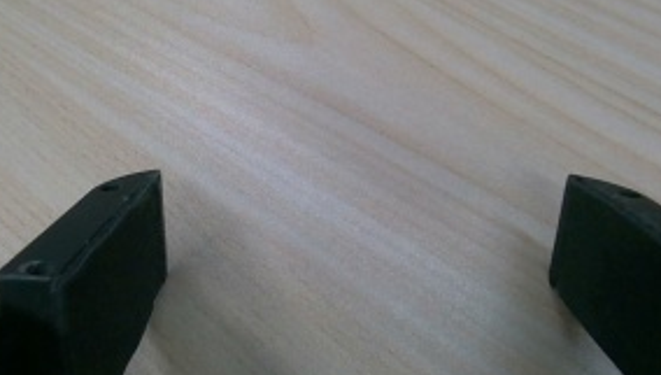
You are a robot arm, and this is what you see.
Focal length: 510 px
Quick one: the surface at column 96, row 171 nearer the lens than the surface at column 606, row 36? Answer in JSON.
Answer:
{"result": true}
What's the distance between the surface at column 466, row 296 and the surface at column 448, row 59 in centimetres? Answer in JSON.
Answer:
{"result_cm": 6.2}
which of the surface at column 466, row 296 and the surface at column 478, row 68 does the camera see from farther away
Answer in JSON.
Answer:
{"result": "surface at column 478, row 68"}
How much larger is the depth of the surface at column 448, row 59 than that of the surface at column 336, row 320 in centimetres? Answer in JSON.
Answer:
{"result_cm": 3.0}
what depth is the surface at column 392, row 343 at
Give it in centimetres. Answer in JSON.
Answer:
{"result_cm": 10.0}
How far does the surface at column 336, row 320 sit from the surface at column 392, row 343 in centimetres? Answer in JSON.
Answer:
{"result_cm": 1.2}
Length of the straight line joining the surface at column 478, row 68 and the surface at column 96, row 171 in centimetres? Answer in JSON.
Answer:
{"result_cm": 9.7}
